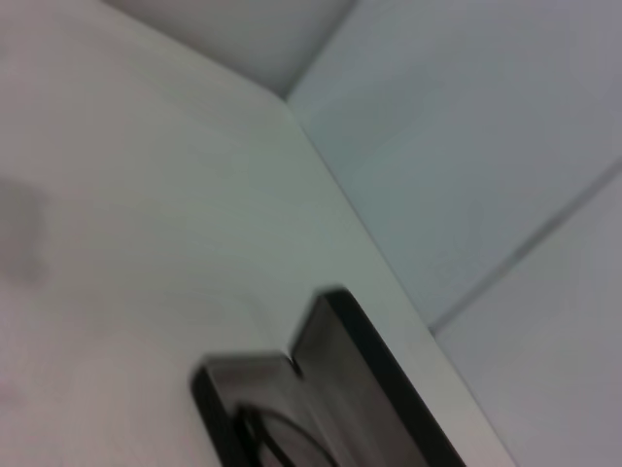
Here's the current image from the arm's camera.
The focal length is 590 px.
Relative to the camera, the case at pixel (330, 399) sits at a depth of 32.3 cm.
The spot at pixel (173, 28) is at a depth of 64.2 cm.
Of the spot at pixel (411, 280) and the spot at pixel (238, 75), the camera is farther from the spot at pixel (238, 75).
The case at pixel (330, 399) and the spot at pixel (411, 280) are 23.8 cm apart.
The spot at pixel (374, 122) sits 61.1 cm from the camera.
